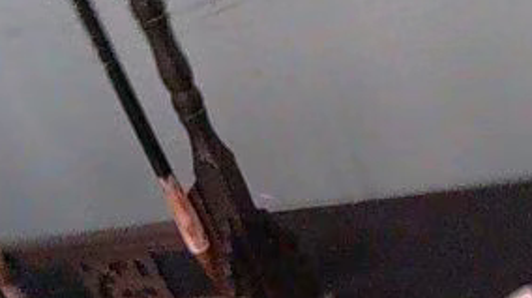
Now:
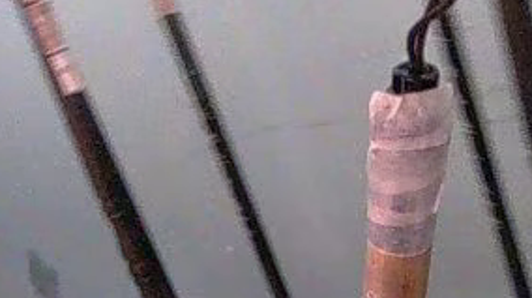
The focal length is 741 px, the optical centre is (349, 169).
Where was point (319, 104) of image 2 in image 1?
[4, 9]
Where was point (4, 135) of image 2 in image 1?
out of view
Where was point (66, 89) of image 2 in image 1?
out of view
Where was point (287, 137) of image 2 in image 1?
out of view
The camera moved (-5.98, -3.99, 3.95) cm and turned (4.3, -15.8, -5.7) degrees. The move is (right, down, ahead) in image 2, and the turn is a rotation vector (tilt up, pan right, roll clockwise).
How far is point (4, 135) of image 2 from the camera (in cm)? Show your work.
Match in image 1: out of view, so can't triangulate
Estimated depth ≈ 76.8 cm
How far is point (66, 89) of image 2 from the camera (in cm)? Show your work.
Match in image 1: out of view, so can't triangulate
Estimated depth ≈ 35.4 cm
